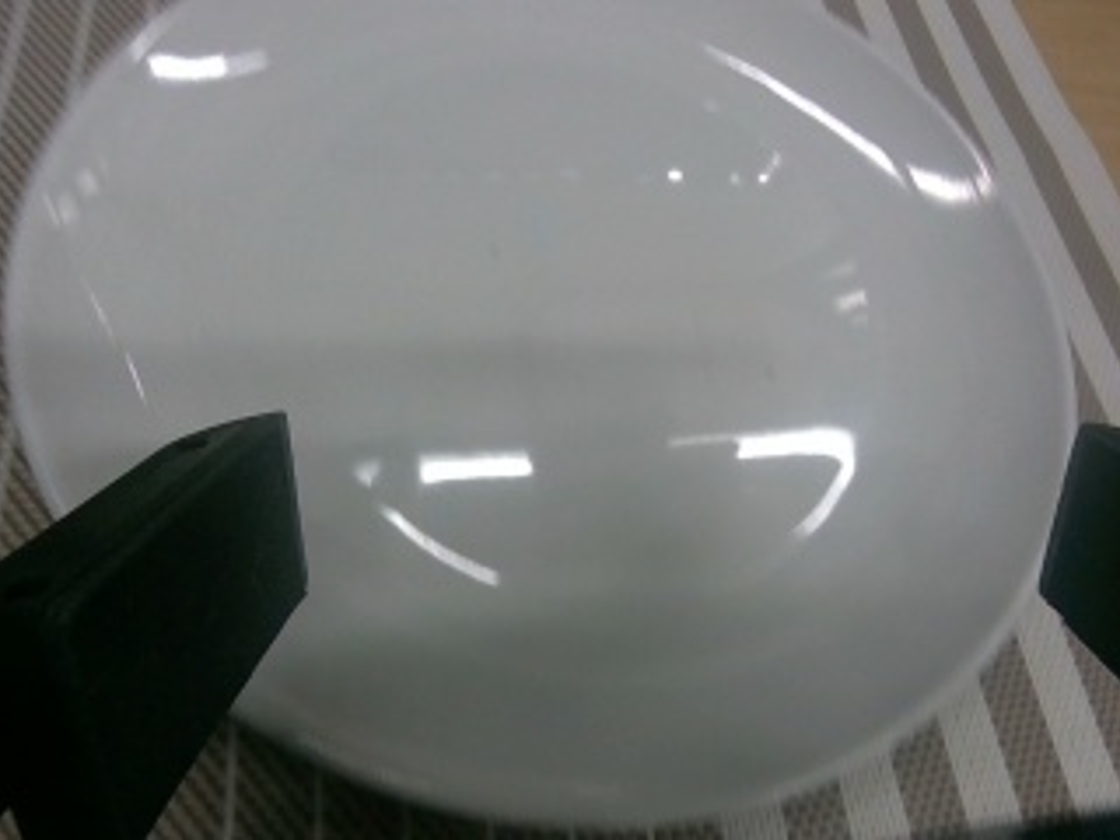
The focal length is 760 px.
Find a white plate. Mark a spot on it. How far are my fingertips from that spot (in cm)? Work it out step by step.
Where the fingertips would meet: at (666, 470), depth ≈ 11.4 cm
White plate: at (540, 351), depth ≈ 15.7 cm
Ahead = object depth - fingertip depth = 15.7 - 11.4 = 4.3 cm
Right of the fingertips ≈ -2.2 cm
Down from the fingertips ≈ -2.2 cm
Distance = √(ahead² + right² + down²) = √(4.3² + (-2.2)² + (-2.2)²) = 5.3 cm
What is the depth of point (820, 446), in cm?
15.8
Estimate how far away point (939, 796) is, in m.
0.135
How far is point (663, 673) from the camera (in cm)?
12.8
